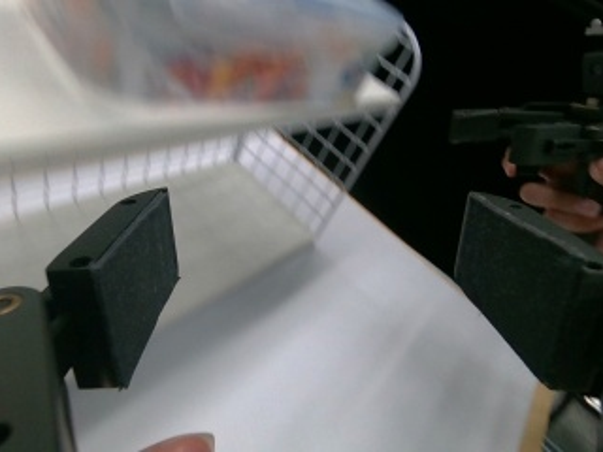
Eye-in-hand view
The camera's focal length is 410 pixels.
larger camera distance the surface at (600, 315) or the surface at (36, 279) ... The surface at (36, 279).
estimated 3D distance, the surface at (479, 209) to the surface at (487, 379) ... 436 mm.
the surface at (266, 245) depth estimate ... 444 mm.
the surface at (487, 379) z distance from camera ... 463 mm.
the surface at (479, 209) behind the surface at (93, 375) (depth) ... 24 mm.
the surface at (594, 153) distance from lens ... 257 mm.
